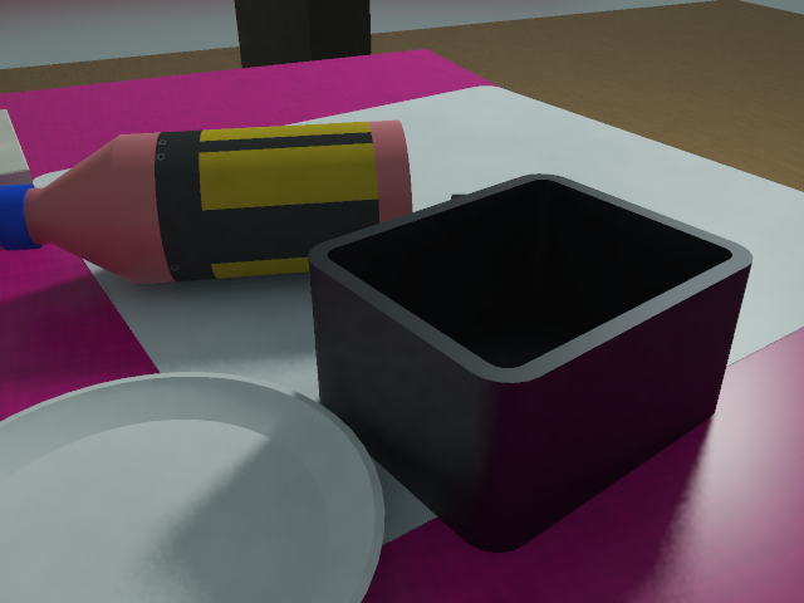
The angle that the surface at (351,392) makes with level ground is 90°.
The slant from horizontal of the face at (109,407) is 30°.
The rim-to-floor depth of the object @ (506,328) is 0.06 m.
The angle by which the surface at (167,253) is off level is 78°.
